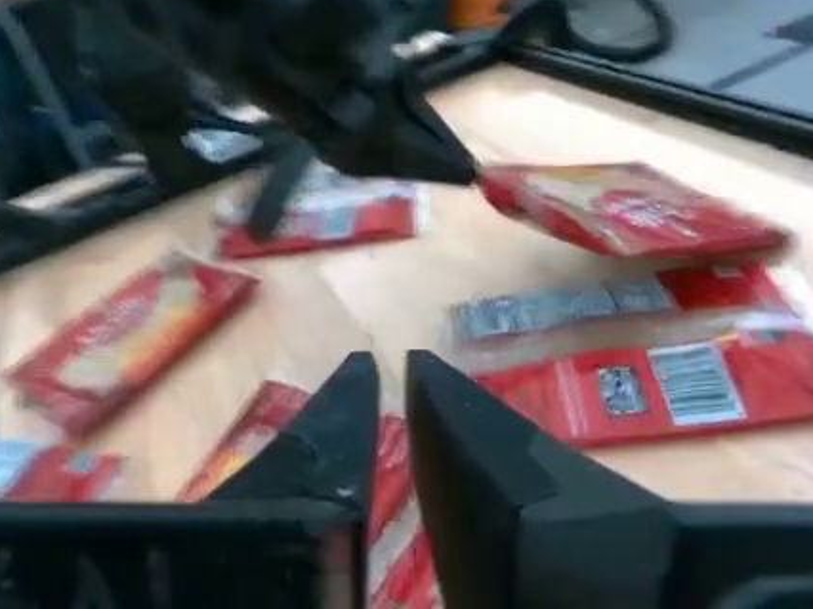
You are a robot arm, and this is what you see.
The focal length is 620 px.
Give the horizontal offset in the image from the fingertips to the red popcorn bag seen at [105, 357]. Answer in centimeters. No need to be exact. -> Just about 15 centimeters left.
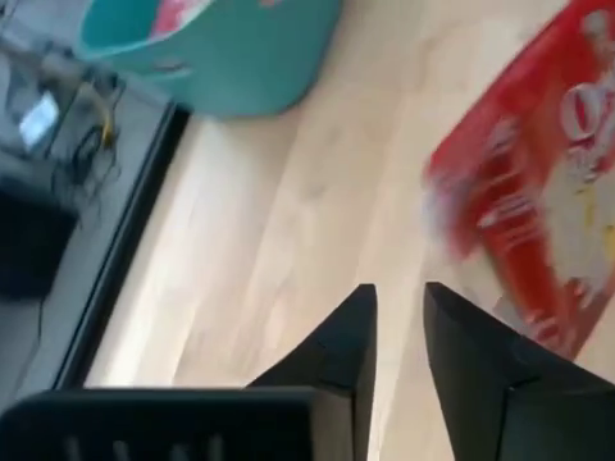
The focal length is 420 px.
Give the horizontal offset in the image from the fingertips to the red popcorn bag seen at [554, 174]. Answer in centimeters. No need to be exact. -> Just about 6 centimeters right.
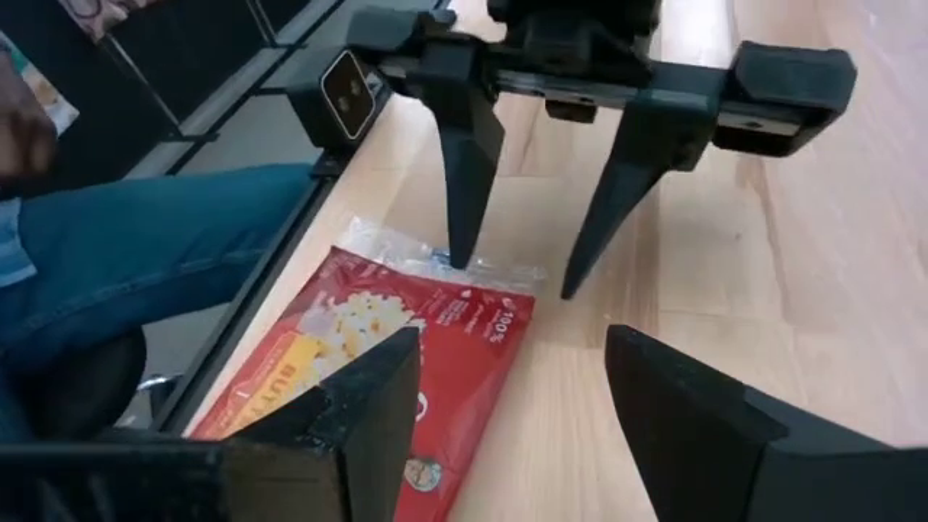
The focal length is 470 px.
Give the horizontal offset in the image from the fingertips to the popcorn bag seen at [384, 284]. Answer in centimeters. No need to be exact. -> Just about 5 centimeters left.
